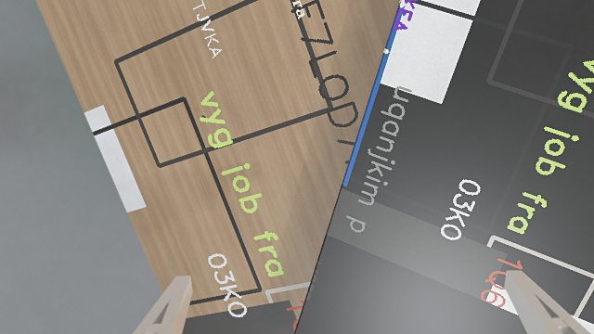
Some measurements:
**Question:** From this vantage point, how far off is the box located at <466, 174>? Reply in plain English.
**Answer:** Estimated at 204 millimetres.

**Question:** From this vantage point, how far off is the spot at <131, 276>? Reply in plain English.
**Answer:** Estimated at 1191 millimetres.

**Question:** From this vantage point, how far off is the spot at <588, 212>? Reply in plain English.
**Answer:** Estimated at 193 millimetres.

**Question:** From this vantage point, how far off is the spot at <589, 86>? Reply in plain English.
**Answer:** Estimated at 182 millimetres.

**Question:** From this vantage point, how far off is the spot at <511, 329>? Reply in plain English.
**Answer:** Estimated at 215 millimetres.

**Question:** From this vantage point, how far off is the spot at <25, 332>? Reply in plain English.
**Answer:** Estimated at 1369 millimetres.

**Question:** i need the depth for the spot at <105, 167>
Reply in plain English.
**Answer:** Looks like 1131 millimetres.

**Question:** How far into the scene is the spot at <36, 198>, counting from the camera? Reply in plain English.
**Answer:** 1224 millimetres or so.

